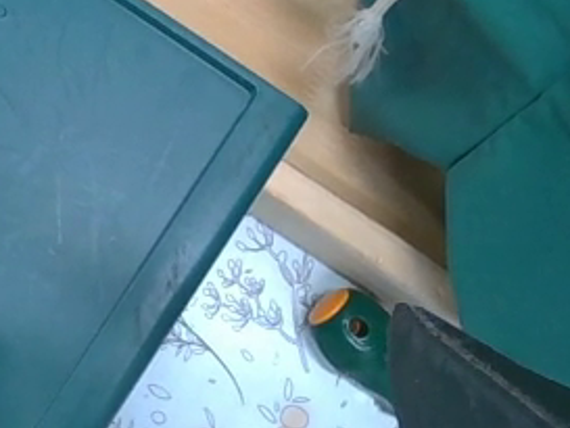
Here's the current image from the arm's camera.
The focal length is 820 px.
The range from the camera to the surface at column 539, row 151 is 26.6 cm.
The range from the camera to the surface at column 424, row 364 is 13.3 cm.
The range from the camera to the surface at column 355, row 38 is 30.8 cm.
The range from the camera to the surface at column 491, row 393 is 10.6 cm.
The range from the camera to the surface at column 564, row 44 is 24.7 cm.
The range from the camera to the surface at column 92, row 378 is 20.3 cm.
